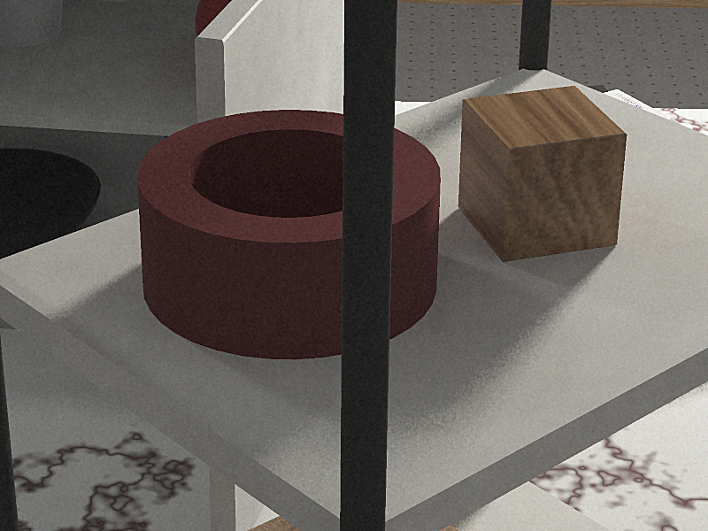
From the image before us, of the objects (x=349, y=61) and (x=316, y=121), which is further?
(x=316, y=121)

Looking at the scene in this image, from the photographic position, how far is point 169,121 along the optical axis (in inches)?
43.52

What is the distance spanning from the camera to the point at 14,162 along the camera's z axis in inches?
52.33

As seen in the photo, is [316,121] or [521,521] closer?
[316,121]

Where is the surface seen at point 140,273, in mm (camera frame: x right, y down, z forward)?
(-84, 3, 721)

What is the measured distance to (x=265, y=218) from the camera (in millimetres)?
660

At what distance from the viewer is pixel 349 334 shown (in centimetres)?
53.5

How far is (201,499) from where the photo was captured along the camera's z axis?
1027 millimetres

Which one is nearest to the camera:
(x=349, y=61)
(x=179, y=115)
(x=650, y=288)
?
(x=349, y=61)

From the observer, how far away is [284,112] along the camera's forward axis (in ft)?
2.429

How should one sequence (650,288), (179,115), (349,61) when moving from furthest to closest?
1. (179,115)
2. (650,288)
3. (349,61)

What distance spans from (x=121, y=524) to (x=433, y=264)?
0.378m

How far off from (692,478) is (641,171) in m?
0.300

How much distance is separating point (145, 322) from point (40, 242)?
55.5 centimetres

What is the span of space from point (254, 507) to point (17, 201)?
411mm

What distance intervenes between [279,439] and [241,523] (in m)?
0.365

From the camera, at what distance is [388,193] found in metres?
0.514

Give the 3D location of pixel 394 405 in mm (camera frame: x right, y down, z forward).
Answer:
(14, 49, 641)

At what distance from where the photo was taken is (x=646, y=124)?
851 millimetres

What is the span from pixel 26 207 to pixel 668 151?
61.5 cm

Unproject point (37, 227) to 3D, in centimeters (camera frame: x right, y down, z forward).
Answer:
(-22.1, -2.7, 128.6)

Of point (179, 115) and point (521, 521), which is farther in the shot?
point (179, 115)

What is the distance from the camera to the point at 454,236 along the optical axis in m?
0.751
